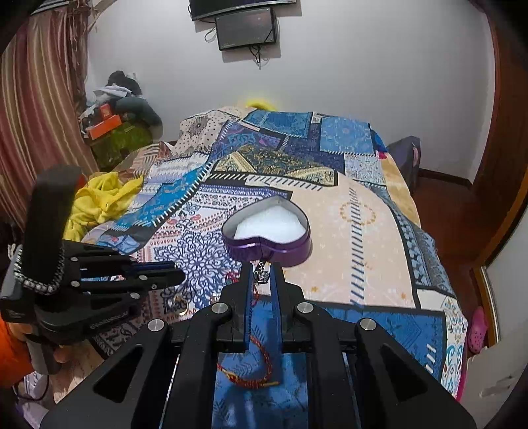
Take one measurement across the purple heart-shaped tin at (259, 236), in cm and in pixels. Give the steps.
Physical span: about 9.5 cm
Endpoints: (225, 246), (308, 224)
Apparent span = sqrt((308 - 225)^2 + (246 - 224)^2) = 86 px
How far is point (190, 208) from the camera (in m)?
0.325
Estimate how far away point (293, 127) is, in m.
0.731
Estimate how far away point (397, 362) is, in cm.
4.2
